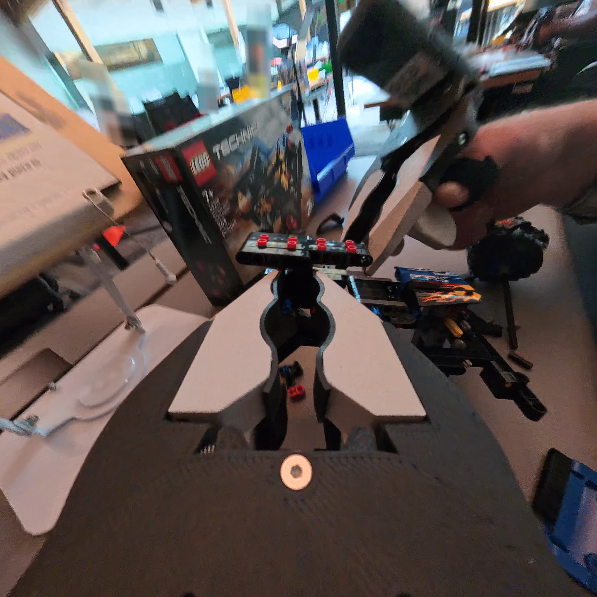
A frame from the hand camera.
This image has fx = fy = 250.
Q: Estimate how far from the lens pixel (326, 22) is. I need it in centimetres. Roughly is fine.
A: 406cm
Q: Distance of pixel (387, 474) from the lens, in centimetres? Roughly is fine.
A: 5cm
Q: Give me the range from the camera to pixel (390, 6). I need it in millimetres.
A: 155mm
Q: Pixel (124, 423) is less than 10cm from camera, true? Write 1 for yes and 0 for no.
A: 1
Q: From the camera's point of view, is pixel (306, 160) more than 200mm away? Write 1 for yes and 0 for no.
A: 1
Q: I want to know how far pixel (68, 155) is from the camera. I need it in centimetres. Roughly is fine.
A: 22cm
